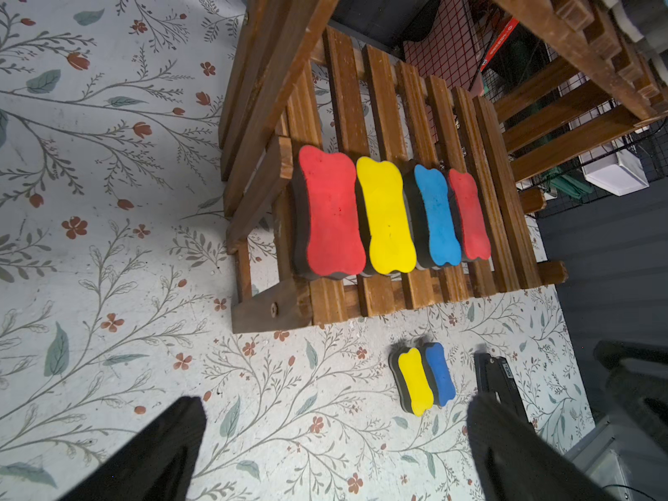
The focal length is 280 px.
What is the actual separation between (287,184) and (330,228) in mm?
37

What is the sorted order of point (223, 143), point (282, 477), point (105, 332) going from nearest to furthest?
point (105, 332), point (282, 477), point (223, 143)

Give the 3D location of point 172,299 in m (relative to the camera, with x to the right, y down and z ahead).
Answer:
(-0.144, 0.041, 0.248)

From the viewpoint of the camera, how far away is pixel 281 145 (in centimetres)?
14.5

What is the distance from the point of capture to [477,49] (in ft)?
1.31

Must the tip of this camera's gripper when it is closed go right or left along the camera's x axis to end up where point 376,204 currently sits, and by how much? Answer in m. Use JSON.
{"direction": "right", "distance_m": 0.027}

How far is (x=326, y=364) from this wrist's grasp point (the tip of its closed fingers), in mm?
223

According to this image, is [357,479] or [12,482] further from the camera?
[357,479]

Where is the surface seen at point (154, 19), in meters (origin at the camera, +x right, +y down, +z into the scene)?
(-0.194, -0.233, 0.300)

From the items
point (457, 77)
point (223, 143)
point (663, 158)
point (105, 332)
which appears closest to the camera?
point (105, 332)

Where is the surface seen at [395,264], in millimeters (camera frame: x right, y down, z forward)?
(37, 8, 170)

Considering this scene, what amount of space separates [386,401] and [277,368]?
0.474ft

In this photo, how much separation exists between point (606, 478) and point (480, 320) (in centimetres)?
44.5

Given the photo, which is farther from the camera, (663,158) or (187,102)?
(663,158)

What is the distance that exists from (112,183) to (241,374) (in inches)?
7.79

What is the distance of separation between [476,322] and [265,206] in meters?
0.41

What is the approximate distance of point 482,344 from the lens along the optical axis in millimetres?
452

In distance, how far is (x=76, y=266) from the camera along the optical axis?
0.22 metres

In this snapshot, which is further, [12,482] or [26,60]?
[26,60]

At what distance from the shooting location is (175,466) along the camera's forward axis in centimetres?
8.2

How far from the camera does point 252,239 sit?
29.9 centimetres

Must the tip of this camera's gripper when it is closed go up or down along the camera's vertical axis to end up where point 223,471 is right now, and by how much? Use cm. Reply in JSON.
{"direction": "down", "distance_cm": 12.6}

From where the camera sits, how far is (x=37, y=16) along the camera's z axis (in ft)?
0.81

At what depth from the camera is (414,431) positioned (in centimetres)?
34.6

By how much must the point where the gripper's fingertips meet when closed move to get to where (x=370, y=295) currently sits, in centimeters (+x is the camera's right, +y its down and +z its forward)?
(2.4, -2.4, 8.3)

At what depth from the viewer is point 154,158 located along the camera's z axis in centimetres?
26.8

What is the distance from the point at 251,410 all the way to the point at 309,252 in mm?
193
